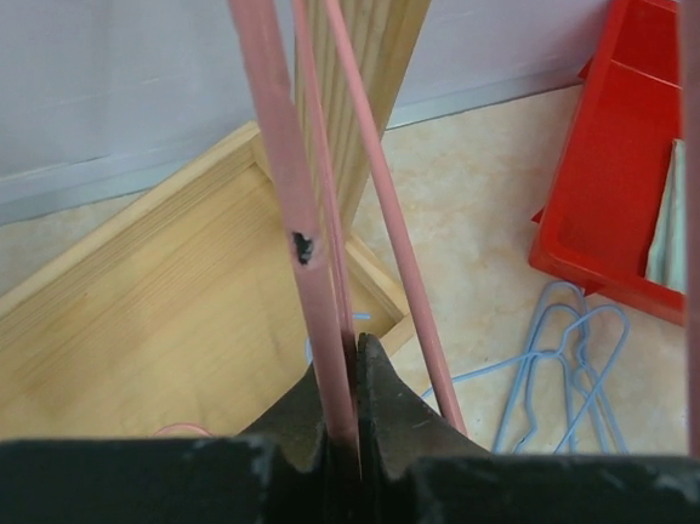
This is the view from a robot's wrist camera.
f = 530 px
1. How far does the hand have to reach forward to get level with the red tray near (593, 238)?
Approx. 27.5 cm.
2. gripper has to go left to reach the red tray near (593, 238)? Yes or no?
No.
